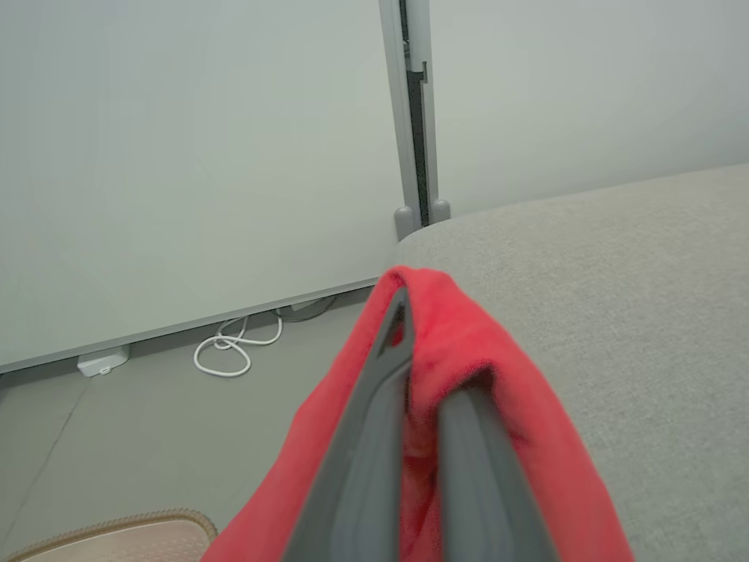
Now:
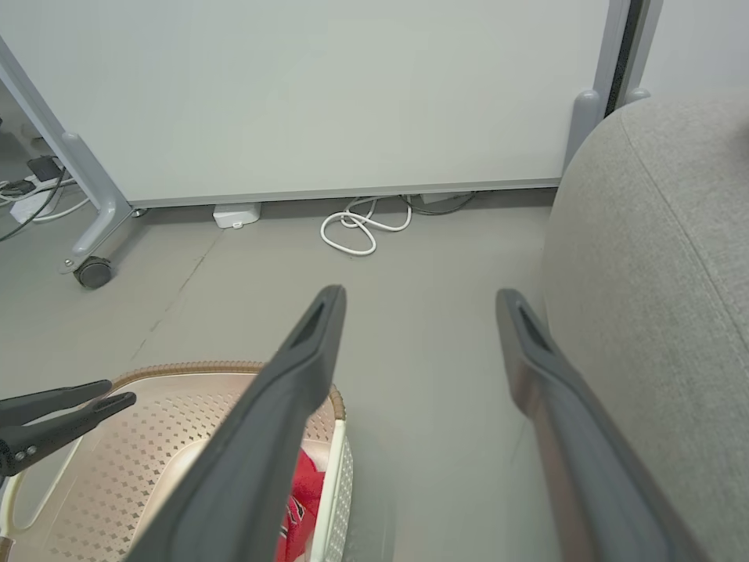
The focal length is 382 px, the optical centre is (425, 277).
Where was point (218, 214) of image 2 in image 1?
[83, 364]
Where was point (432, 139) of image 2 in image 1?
[283, 262]
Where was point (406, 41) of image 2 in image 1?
[240, 193]
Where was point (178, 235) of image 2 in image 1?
[40, 395]
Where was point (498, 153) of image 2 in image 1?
[345, 262]
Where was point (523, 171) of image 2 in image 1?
[370, 272]
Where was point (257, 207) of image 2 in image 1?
[125, 348]
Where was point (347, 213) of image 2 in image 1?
[219, 336]
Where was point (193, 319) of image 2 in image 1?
[66, 483]
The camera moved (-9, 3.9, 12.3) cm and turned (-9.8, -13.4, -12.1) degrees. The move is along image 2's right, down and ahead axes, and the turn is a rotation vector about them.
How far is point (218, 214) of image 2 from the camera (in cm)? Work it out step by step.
In image 1: (83, 364)
Lens distortion: too large to triangulate
Depth by eye ≈ 82.9 cm
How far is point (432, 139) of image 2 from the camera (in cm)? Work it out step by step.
In image 1: (283, 262)
Lens distortion: small
Without the rotation = (283, 262) rotated by (9.8, 13.4, 12.1) degrees = (388, 179)
Parallax in x = 388 − 432 = -44 px
Pixels from centre = 388 − 425 = -37 px
Depth = (focal length × move right − pixels from centre × move ahead) / parallax = (382 × (-9) − (-37) × 12.3) / (-44) = (-3438 − (-455.1)) / (-44) = -2982.9 / (-44) = 67.8 cm
